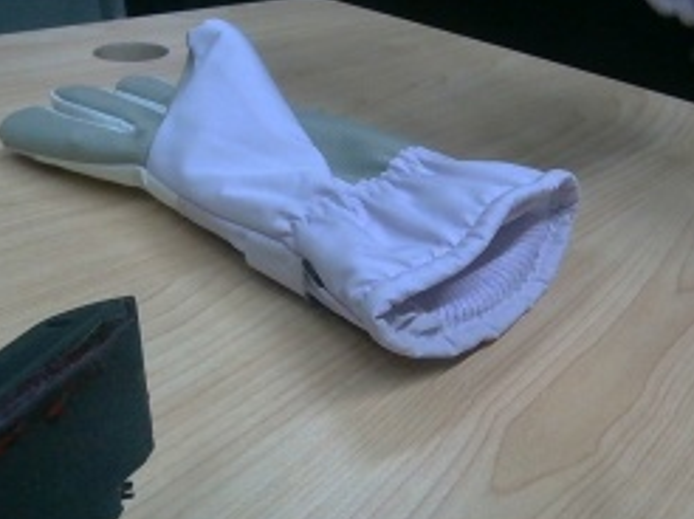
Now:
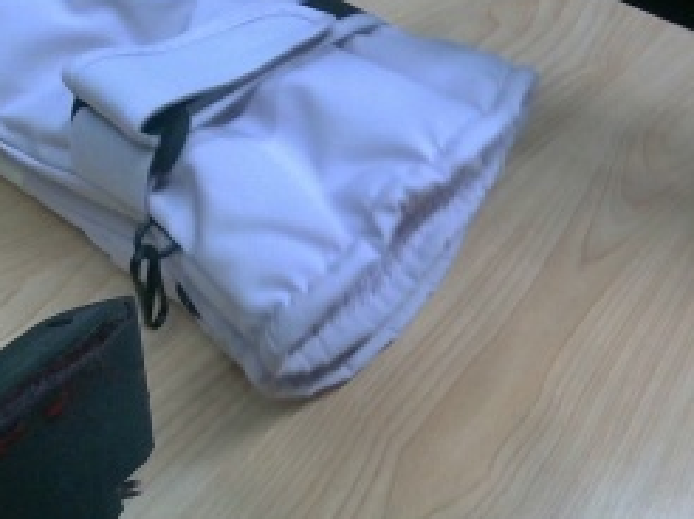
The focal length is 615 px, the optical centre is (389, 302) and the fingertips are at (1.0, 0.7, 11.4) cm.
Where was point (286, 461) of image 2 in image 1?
[400, 422]
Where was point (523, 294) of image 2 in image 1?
[621, 312]
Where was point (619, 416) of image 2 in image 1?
out of view
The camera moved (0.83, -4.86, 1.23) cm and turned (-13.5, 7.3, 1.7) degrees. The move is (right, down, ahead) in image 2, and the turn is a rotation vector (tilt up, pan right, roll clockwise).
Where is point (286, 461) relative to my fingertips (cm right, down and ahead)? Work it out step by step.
In image 1: (400, 422)
Lens distortion: small
With the camera's turn undone = (400, 422) rotated by (13.5, -7.3, -1.7) degrees = (323, 276)
Disparity in y = 276 - 461 = -185 px
Pixels from centre = 276 - 302 = -26 px
Depth = (focal length * move down - pixels from centre * move ahead) / disparity = (615 * (-4.86) - (-26) * 1.23) / (-185) = (-2988.9 - (-31.98)) / (-185) = -2956.92 / (-185) = 16.0 cm
Right of the camera = (x - centre x) * depth / focal length = (286 - 389) * 16.0 / 615 = -2.7 cm
Down from the camera = (y - centre y) * depth / focal length = (461 - 302) * 16.0 / 615 = 4.1 cm
From the fingertips = (right, down, depth) - fingertips = (-2.7, 4.1, 16.0) - (1.0, 0.7, 11.4) = (-3.7, 3.4, 4.6) cm
Between the fingers? no
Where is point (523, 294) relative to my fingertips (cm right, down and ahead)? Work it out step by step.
In image 1: (621, 312)
Lens distortion: small
With the camera's turn undone = (621, 312) rotated by (13.5, -7.3, -1.7) degrees = (537, 161)
Disparity in y = 161 - 294 = -133 px
Pixels from centre = 161 - 302 = -141 px
Depth = (focal length * move down - pixels from centre * move ahead) / disparity = (615 * (-4.86) - (-141) * 1.23) / (-133) = (-2988.9 - (-173.43)) / (-133) = -2815.47 / (-133) = 21.2 cm
Right of the camera = (x - centre x) * depth / focal length = (523 - 389) * 21.2 / 615 = 4.6 cm
Down from the camera = (y - centre y) * depth / focal length = (294 - 302) * 21.2 / 615 = -0.3 cm
From the fingertips = (right, down, depth) - fingertips = (4.6, -0.3, 21.2) - (1.0, 0.7, 11.4) = (3.6, -1.0, 9.8) cm
Between the fingers? no
